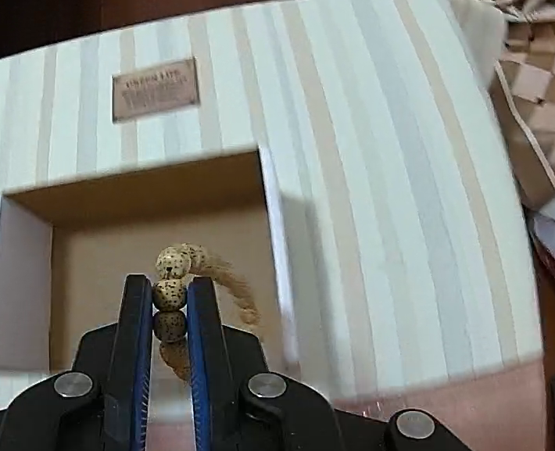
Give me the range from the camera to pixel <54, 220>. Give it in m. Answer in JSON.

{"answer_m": 0.324}

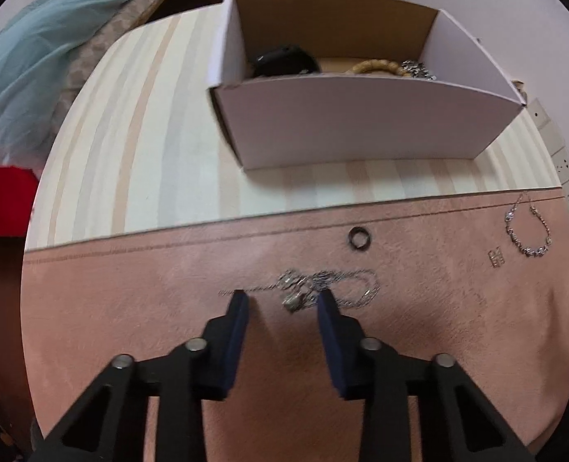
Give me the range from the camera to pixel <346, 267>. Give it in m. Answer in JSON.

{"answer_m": 0.134}

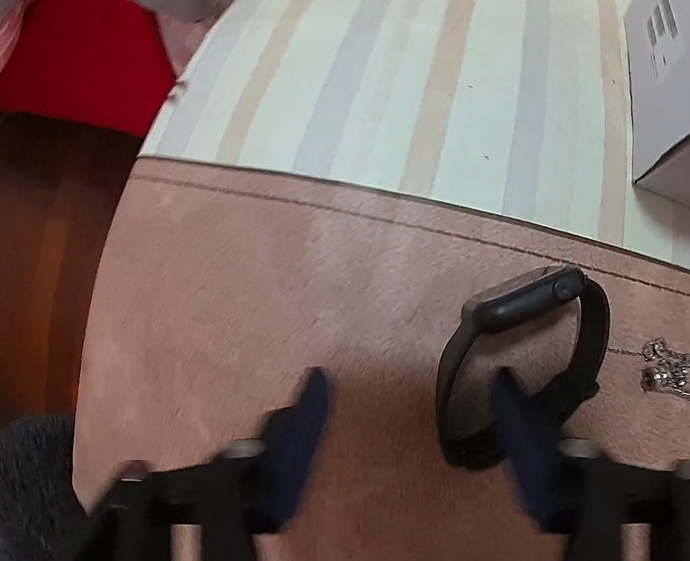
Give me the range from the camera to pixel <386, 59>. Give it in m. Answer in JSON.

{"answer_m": 0.149}

